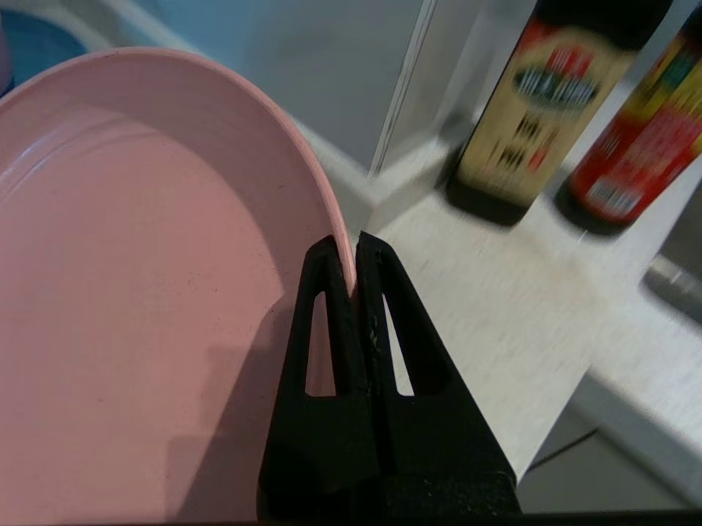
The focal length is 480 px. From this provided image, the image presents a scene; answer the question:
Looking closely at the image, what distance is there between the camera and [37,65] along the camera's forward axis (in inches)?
15.10

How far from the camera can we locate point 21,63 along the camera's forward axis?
1.259ft

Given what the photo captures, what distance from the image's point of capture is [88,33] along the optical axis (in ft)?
1.41

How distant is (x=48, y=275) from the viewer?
0.18m

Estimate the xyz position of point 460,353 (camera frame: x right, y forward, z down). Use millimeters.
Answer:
(70, 315, 60)

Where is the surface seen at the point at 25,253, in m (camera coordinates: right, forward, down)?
(-0.134, 0.185, -0.004)

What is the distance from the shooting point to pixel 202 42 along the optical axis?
0.37 meters

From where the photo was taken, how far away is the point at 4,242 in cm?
18.5

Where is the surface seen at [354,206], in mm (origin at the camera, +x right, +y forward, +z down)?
(1, 344, -41)

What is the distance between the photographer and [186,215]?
172mm

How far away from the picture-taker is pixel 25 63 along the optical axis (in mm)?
384

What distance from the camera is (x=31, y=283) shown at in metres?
0.18
